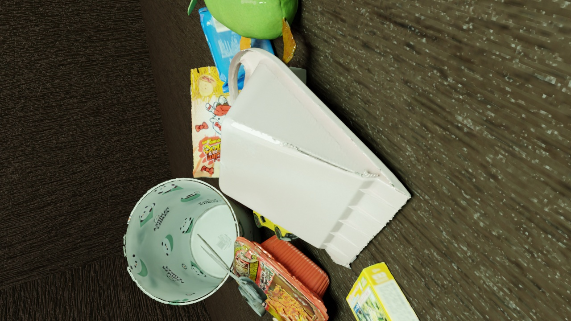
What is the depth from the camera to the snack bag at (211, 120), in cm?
77.3
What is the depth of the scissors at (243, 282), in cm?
68.1
